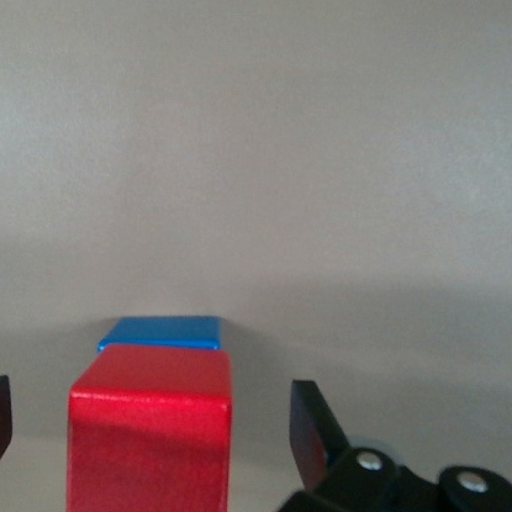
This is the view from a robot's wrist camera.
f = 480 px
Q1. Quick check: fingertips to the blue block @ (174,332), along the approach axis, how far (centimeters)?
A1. 5 cm

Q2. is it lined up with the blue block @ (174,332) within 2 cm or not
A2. Yes

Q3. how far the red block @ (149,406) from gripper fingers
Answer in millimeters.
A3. 24 mm

